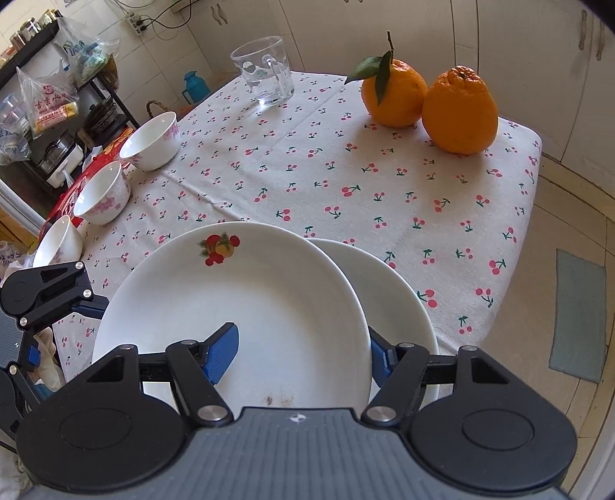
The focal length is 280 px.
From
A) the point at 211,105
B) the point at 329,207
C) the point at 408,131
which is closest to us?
the point at 329,207

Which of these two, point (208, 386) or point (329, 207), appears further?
point (329, 207)

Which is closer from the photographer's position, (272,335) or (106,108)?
(272,335)

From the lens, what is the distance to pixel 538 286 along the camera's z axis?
0.61 meters

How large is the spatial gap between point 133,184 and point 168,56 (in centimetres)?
160.5

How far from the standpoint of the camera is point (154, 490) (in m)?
0.03

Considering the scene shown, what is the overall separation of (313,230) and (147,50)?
6.038 ft

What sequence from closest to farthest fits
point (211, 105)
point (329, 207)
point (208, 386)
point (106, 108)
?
1. point (208, 386)
2. point (329, 207)
3. point (211, 105)
4. point (106, 108)

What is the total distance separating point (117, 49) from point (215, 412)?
4.912 feet

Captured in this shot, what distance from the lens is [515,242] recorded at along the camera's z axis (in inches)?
7.55

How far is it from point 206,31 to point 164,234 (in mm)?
1716

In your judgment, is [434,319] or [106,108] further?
[106,108]

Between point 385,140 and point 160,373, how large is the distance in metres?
0.30

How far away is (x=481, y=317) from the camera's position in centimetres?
17.5

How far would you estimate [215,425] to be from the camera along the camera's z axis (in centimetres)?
5.3

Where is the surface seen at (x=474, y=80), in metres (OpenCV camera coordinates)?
(0.157, -0.163, 0.179)

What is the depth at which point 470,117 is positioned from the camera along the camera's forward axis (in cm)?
19.7

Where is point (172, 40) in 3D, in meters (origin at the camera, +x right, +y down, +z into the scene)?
(-0.790, -1.413, 1.261)

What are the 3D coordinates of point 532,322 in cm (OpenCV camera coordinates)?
(64.3, 15.8, 57.8)

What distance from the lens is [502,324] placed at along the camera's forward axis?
0.61 m

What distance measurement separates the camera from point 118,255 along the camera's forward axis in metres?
0.32

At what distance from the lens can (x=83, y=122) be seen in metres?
1.11

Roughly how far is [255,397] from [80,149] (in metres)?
1.52
